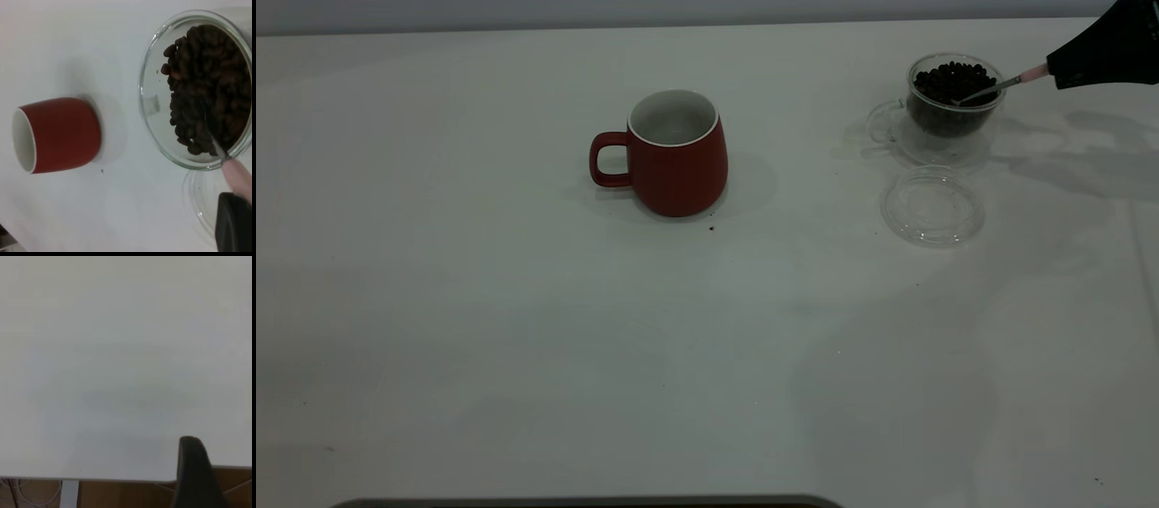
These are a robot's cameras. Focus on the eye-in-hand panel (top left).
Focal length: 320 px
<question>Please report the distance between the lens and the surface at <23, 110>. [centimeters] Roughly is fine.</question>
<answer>37 centimeters.</answer>
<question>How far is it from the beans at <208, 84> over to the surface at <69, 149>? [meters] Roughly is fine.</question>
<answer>0.23 meters.</answer>
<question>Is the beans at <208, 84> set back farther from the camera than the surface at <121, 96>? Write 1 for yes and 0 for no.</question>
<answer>0</answer>
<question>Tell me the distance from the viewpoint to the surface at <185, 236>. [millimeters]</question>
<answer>314 millimeters.</answer>
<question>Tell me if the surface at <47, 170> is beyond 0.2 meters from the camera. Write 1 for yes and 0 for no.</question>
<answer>1</answer>
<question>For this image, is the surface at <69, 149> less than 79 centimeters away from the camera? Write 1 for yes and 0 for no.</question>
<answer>1</answer>
